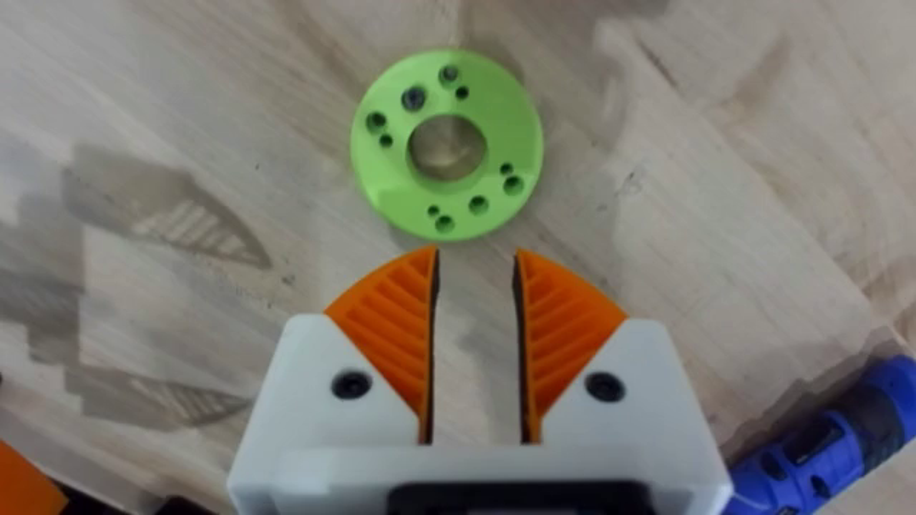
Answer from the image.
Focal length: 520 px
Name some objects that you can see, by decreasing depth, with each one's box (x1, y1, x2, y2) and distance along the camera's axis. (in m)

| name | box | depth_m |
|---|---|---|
| blue power tool | [724, 356, 916, 515] | 0.315 |
| green ring disc | [351, 49, 544, 240] | 0.226 |

